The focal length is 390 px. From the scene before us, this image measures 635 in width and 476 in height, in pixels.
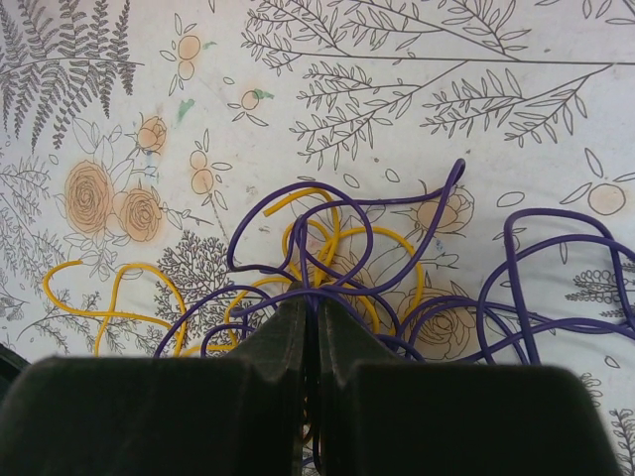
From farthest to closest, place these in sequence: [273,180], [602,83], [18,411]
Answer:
1. [273,180]
2. [602,83]
3. [18,411]

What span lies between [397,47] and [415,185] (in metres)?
0.049

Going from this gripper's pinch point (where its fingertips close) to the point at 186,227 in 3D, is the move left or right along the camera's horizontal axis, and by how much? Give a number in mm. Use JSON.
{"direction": "left", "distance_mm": 60}

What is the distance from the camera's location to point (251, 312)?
169mm

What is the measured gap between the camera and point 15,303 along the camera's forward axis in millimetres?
244

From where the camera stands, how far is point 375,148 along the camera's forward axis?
142mm

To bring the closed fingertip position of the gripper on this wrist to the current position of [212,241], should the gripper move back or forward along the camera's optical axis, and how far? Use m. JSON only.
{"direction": "forward", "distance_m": 0.026}

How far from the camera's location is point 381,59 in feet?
0.456

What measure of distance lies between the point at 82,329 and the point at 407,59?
215 mm

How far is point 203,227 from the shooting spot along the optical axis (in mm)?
177

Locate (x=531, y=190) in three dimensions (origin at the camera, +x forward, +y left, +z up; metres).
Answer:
(0.122, -0.067, 0.016)

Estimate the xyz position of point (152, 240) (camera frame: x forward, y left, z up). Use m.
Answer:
(0.191, 0.081, 0.001)

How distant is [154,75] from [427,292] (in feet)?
0.520

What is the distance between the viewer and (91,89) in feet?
0.666

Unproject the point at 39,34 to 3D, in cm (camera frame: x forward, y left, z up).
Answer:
(21.8, 15.8, 11.8)

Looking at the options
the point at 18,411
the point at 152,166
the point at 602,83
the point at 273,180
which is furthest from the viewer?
the point at 152,166

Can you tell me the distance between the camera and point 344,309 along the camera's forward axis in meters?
0.114

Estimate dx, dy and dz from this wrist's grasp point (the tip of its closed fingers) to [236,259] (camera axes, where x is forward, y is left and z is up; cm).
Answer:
(2.1, 3.4, 1.2)

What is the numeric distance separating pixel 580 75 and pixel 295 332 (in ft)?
0.367

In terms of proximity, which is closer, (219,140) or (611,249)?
(611,249)

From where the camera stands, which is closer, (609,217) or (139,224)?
(609,217)

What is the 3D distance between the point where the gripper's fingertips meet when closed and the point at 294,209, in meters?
0.034

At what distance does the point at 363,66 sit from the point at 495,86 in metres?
0.046

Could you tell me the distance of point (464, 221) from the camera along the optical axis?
0.428ft

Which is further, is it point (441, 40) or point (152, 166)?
point (152, 166)

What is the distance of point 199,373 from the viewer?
0.033 metres

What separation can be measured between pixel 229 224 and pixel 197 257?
2.4 cm
